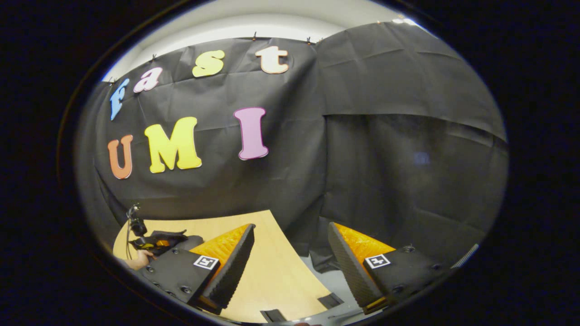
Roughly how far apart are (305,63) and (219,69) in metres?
0.559

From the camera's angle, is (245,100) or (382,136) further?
(245,100)

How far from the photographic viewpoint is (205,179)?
68.7 centimetres

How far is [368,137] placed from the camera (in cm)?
64.8

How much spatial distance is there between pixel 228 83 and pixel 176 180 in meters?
0.683

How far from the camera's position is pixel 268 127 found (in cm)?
76.9

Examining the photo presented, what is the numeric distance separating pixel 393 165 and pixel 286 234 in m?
0.872

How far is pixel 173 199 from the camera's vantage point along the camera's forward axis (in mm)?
616

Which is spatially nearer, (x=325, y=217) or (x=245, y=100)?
(x=245, y=100)

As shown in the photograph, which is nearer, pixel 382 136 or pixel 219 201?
pixel 382 136

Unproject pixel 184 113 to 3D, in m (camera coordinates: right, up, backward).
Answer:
(-0.580, 0.324, -0.579)

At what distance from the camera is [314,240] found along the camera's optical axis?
1.013m

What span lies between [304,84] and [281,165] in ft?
2.006

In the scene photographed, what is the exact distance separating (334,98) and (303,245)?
4.107 feet

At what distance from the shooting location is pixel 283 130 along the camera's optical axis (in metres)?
0.811

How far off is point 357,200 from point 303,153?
1.505ft

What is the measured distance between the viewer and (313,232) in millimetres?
1023

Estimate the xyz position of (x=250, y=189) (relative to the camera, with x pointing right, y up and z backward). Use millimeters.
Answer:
(-231, -149, -798)

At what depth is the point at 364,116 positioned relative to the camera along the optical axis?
63.5 centimetres

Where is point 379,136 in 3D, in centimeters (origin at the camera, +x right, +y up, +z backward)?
(41.2, 15.7, -58.1)

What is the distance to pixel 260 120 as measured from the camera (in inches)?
29.11
